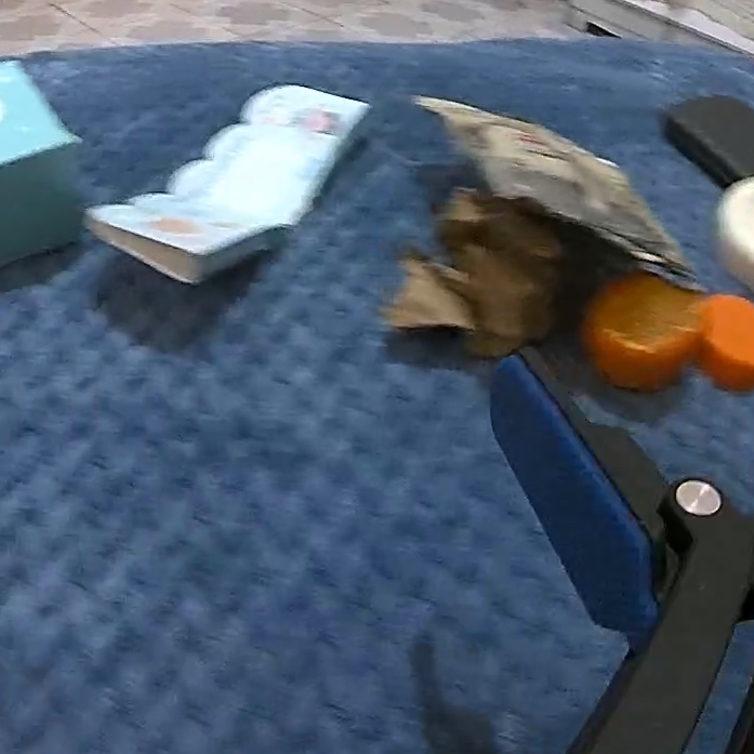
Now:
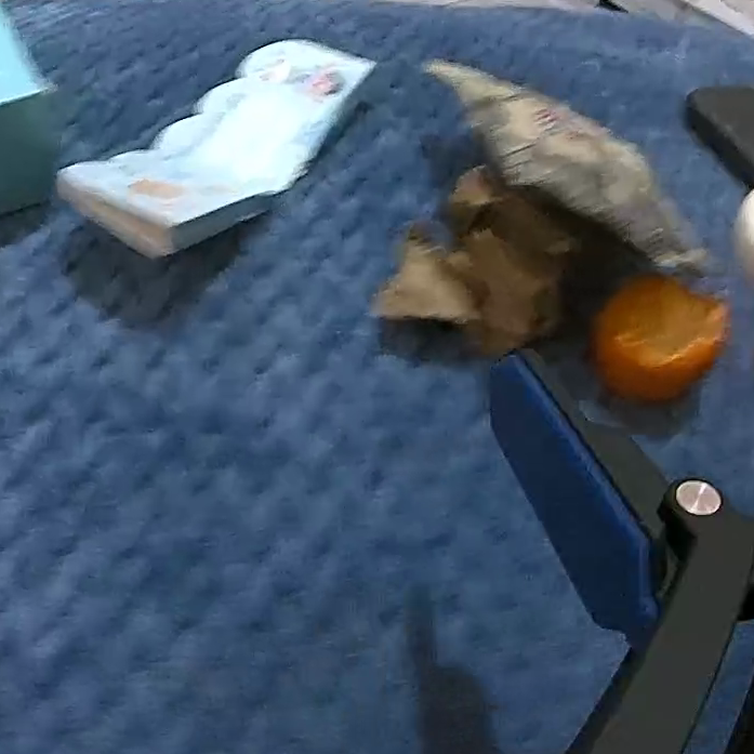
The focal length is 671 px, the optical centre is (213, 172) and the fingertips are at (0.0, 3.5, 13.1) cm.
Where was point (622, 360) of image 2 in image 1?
[613, 351]
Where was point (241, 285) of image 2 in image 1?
[258, 309]
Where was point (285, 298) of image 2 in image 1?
[298, 318]
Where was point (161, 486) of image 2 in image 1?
[198, 487]
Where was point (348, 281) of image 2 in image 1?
[355, 300]
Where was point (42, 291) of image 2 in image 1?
[77, 323]
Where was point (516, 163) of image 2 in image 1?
[502, 183]
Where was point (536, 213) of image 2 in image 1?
[522, 225]
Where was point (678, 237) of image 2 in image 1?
[659, 239]
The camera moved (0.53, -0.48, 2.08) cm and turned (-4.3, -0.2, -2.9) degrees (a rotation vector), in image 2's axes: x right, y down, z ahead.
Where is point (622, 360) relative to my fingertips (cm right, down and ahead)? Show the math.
In image 1: (613, 351)
Lens distortion: large, but it mostly cancels out here
Without the rotation = (613, 351) rotated by (4.3, 0.2, 2.9) degrees = (601, 318)
Parallax in y = 318 - 360 = -42 px
Pixels from centre = 318 - 172 = 146 px
Depth = (focal length × move down - pixels from centre × move ahead) / parallax = (671 × (-0.48) - 146 × 2.08) / (-42) = (-322.08 - 303.68) / (-42) = -625.76 / (-42) = 14.9 cm
Right of the camera ≈ 10.9 cm
Down from the camera ≈ 5.0 cm
From the fingertips = (right, down, depth) - fingertips = (10.9, 5.0, 14.9) - (0.0, 3.5, 13.1) = (10.9, 1.5, 1.8) cm
Would the fingertips close on that exact spot? no
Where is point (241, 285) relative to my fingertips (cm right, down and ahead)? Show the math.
In image 1: (258, 309)
Lens distortion: too large to triangulate
Depth by eye ≈ 20.3 cm
Right of the camera = (x - centre x) × depth / focal length = (241 - 213) × 20.3 / 671 = 0.8 cm
Down from the camera = (y - centre y) × depth / focal length = (285 - 172) × 20.3 / 671 = 3.4 cm
From the fingertips = (right, down, depth) - fingertips = (0.8, 3.4, 20.3) - (0.0, 3.5, 13.1) = (0.8, -0.1, 7.2) cm
Would the fingertips close on that exact spot? no
